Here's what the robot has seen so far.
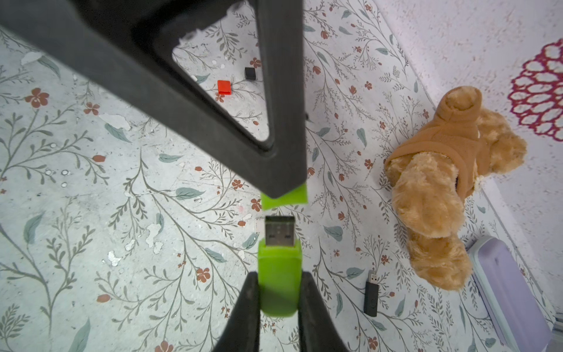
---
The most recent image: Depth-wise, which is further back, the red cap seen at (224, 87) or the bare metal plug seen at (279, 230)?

The red cap.

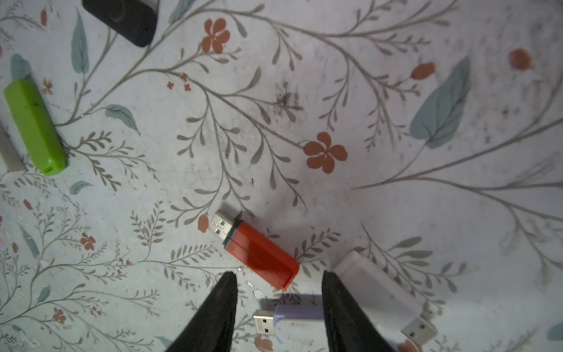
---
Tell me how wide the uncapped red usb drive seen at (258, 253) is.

1.8cm.

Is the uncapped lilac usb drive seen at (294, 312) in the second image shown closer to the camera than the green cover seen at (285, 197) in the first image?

No.

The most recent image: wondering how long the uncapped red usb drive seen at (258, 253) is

5.3cm.

